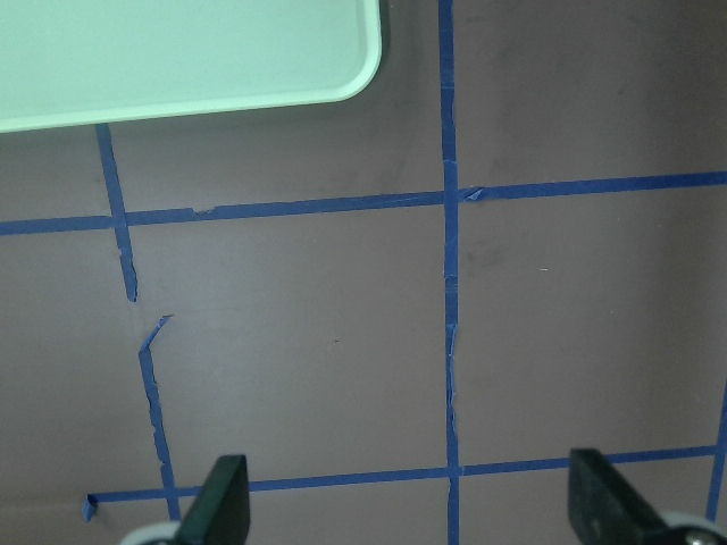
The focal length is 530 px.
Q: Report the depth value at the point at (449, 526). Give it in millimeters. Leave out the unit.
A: 473
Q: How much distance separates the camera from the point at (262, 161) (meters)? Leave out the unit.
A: 0.375
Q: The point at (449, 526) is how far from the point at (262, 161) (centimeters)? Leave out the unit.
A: 35.4
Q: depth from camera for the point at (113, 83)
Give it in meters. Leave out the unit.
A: 0.354
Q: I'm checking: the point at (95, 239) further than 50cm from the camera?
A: No.
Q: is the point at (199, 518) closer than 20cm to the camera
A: Yes.
